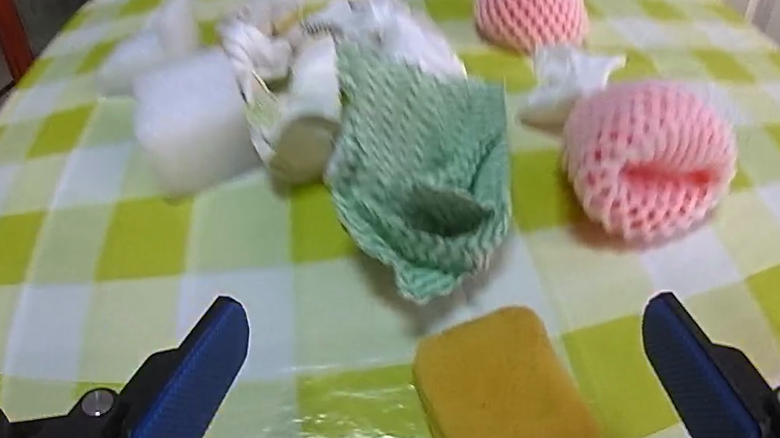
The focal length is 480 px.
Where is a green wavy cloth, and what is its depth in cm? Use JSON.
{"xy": [416, 176], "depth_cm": 21.3}
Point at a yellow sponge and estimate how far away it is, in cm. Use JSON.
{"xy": [515, 431], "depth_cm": 13.7}
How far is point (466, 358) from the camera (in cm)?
15.5
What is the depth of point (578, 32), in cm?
35.9
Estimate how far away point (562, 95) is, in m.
0.268
